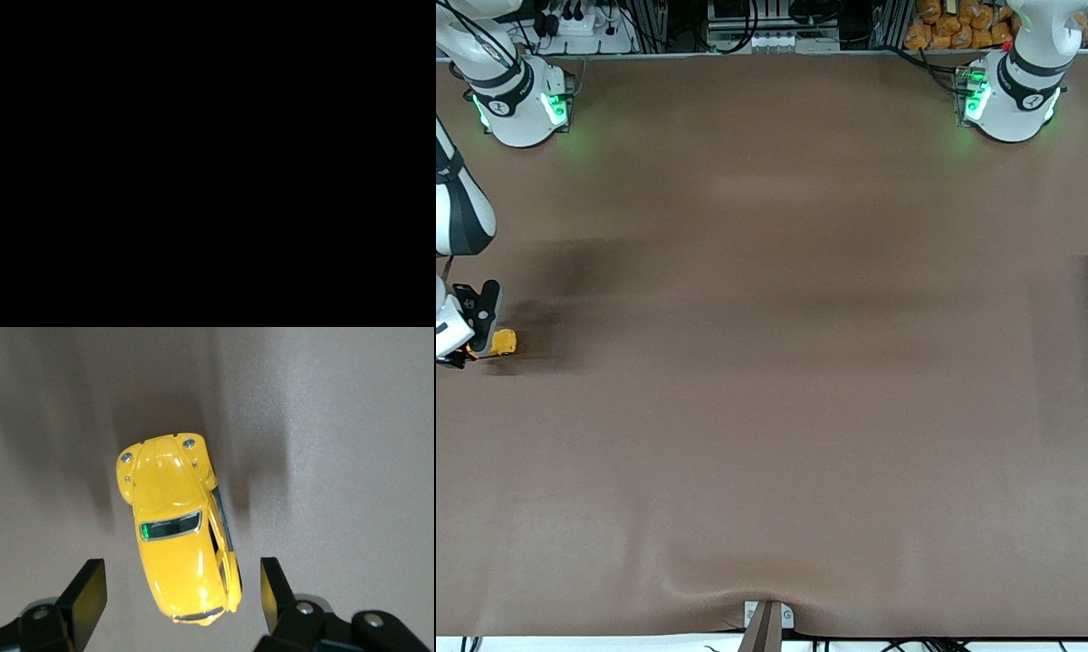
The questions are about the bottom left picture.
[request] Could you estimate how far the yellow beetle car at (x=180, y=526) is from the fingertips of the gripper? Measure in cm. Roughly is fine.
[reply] 3
